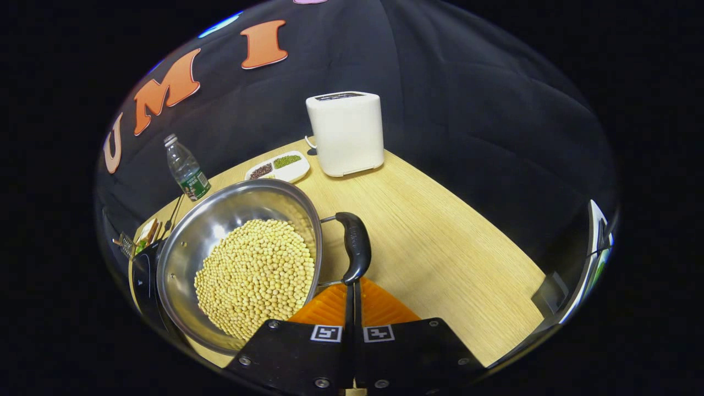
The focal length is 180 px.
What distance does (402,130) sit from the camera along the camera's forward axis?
2.233ft

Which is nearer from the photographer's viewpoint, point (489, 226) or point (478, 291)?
point (478, 291)

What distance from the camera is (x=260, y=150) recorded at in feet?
1.837

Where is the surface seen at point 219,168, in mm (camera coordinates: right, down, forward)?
(-495, -144, 510)

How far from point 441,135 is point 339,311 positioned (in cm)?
70.5

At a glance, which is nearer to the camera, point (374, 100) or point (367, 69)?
point (374, 100)

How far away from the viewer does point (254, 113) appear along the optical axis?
0.464m

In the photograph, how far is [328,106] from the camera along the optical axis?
0.733 feet

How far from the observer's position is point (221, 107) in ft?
1.249

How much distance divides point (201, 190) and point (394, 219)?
0.366m

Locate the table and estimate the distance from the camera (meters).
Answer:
(440, 236), 0.204 meters

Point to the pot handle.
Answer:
[355, 247]

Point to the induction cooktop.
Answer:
(140, 275)

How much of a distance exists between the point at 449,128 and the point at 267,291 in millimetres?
728

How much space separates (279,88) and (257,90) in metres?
0.079

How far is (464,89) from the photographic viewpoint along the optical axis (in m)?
0.382

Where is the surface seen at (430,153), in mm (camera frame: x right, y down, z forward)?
(329, -235, 663)

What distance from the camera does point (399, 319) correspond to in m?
0.075

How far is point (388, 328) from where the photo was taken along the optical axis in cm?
6.3

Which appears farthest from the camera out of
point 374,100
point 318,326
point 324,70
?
point 324,70
